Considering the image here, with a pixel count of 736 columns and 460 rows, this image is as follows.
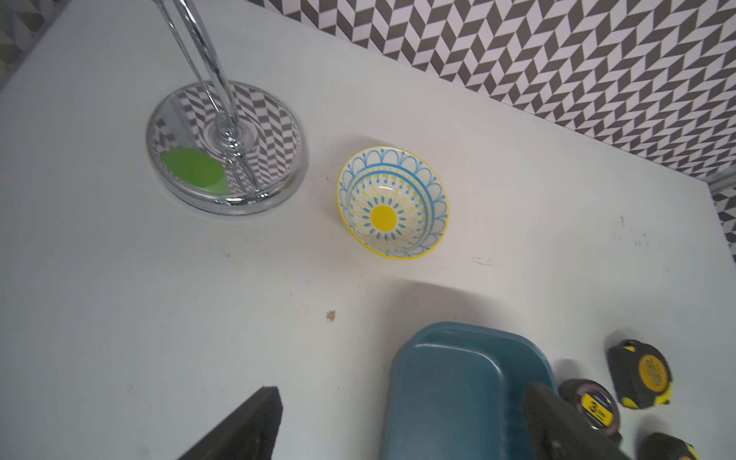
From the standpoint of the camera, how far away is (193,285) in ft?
0.834

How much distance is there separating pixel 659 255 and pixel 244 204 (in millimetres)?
698

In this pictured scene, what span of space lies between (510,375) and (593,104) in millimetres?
502

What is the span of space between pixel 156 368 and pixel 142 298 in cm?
6.2

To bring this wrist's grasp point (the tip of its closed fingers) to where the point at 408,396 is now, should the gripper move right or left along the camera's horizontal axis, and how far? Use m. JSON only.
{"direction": "right", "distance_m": 0.024}

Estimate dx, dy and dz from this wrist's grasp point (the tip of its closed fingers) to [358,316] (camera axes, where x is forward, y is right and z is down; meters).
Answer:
(0.191, -0.030, 0.026)

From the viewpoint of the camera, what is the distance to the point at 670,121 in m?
0.511

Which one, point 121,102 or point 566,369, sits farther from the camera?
point 566,369

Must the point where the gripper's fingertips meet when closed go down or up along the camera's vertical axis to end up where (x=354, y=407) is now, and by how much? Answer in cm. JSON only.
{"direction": "down", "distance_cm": 10.3}

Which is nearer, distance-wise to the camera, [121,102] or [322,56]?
[121,102]

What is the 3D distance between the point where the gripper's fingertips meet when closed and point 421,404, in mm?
214

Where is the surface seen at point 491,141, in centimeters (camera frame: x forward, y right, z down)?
(44.3, 18.2, -16.5)

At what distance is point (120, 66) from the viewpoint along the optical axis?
296 mm

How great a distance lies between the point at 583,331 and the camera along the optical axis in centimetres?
37.2

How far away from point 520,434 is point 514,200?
29.9 centimetres

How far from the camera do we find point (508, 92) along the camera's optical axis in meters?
0.474

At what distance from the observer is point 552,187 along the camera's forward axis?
0.452 meters

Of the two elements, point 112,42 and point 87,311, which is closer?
point 87,311

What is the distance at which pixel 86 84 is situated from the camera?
28.0 cm

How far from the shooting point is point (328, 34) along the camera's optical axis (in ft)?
1.334

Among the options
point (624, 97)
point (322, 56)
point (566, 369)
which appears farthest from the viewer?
point (624, 97)

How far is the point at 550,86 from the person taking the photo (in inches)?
18.12

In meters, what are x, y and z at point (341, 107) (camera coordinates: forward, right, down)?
(0.371, -0.063, -0.184)

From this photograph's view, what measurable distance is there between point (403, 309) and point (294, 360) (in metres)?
0.128

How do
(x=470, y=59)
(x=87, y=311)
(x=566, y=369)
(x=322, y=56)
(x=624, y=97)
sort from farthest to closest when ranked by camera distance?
(x=624, y=97)
(x=470, y=59)
(x=322, y=56)
(x=566, y=369)
(x=87, y=311)

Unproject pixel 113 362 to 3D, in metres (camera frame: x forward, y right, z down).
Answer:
(0.221, -0.235, 0.096)

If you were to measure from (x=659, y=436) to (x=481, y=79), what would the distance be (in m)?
0.557
